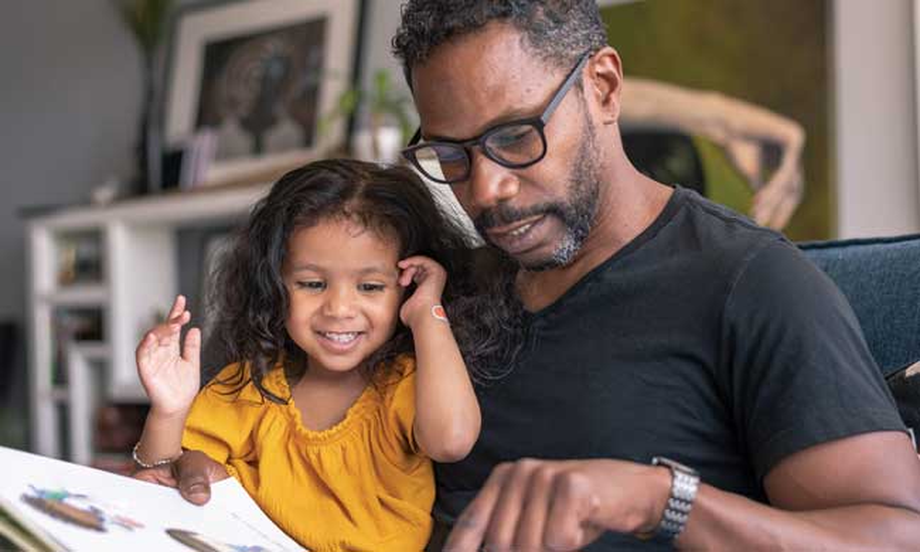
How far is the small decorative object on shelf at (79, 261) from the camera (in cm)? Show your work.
Edge pixels: (79, 231), (79, 283)
True size: about 22.8 cm
Size in pixels = 283 - 231 = 52 px
Focal length: about 1060 px
Depth = focal length * true size / size in pixels = 1060 * 22.8 / 52 = 464.8 cm
